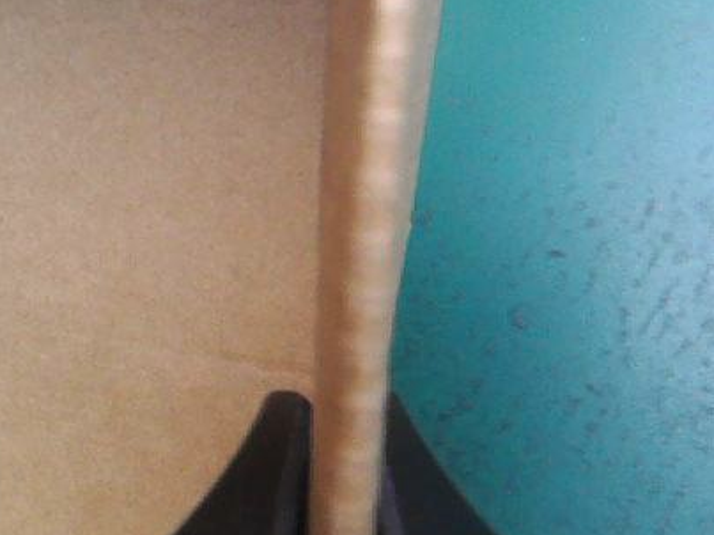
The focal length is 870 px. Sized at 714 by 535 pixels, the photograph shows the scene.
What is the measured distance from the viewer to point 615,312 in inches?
11.20

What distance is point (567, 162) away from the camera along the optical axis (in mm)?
299

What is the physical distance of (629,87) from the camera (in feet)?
0.978

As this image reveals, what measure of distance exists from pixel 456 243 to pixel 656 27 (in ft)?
0.326

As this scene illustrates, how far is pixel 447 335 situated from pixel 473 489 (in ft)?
0.165

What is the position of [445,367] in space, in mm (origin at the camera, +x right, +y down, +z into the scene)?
(30, 34, 298)

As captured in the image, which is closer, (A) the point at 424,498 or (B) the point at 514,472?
(A) the point at 424,498

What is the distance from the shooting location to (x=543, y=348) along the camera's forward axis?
29.0 centimetres

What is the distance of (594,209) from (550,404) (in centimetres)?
6.6

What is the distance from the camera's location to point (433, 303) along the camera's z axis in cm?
30.4

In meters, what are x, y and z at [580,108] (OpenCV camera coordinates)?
(0.076, -0.055, 0.302)

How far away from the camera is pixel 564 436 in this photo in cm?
28.2

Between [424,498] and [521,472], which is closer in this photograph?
[424,498]

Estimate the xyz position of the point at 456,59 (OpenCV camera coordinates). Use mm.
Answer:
(36, -77, 320)

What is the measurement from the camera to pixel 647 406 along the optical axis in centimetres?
27.6

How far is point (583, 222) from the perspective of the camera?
0.964 feet

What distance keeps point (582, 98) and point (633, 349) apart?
0.087 m

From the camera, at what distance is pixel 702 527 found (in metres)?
0.265
